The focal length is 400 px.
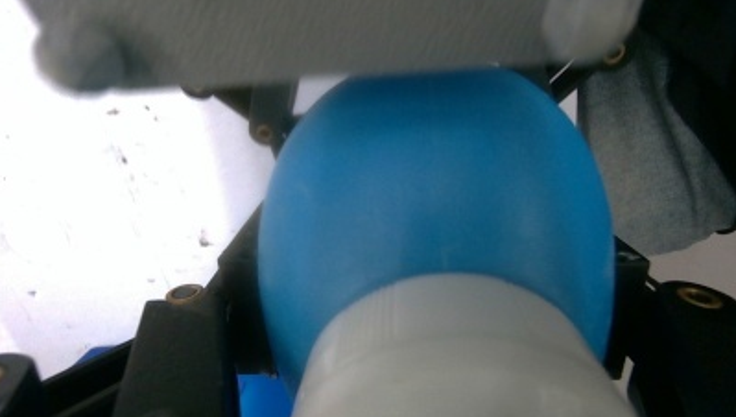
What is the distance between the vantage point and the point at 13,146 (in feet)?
0.891

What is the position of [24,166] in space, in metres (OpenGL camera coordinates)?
(-0.236, 0.029, -0.277)

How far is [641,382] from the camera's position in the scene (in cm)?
7.8

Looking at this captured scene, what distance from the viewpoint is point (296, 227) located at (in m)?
0.078

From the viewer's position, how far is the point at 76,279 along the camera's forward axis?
1.018 ft

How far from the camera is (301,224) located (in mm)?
78

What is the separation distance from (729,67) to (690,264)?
93.0 centimetres

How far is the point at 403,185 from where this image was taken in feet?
0.243

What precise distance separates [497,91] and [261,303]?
67 mm

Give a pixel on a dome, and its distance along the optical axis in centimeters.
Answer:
[436, 205], 7.3 centimeters

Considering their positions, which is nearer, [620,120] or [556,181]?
[556,181]

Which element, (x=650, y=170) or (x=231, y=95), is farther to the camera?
(x=650, y=170)

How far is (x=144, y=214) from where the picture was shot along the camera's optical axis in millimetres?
285

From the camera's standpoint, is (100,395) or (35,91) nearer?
(100,395)

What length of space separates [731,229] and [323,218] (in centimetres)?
44.3

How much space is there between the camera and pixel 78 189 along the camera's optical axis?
0.281 m

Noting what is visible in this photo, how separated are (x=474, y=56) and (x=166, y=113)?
9.61 inches

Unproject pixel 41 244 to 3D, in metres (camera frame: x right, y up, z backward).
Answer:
(-0.243, -0.027, -0.300)
